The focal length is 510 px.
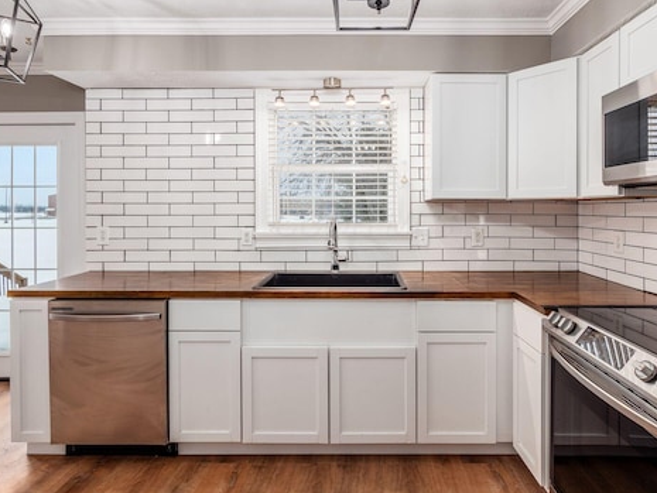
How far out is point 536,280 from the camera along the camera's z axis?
287 cm

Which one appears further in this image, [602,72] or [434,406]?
[434,406]

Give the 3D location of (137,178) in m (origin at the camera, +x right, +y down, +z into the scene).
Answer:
(-1.25, -0.45, 3.42)

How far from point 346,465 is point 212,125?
7.28ft

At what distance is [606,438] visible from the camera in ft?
5.12

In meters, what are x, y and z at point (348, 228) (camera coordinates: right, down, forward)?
(0.14, -0.12, 3.35)

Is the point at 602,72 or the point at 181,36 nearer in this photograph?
the point at 602,72

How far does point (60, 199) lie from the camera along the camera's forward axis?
3.84 metres

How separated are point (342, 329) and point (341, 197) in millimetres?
1046

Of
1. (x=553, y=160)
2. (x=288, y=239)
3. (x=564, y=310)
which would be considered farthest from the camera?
(x=288, y=239)

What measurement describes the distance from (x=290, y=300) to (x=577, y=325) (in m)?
1.38

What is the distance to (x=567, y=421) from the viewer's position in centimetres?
186

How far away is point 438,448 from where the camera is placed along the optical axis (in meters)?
2.69

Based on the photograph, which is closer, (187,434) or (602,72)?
(602,72)

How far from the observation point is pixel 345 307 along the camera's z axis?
2.63m

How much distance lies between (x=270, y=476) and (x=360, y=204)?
1686 millimetres

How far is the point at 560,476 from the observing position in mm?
1952

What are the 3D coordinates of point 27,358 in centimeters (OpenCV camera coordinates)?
(-156, 58, 280)

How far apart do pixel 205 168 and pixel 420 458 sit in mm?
2190

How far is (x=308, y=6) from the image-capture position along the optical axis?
9.01 feet

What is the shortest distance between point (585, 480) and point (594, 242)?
1.67 meters

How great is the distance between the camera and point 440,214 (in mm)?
3281

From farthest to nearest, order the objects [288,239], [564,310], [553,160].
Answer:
[288,239] → [553,160] → [564,310]
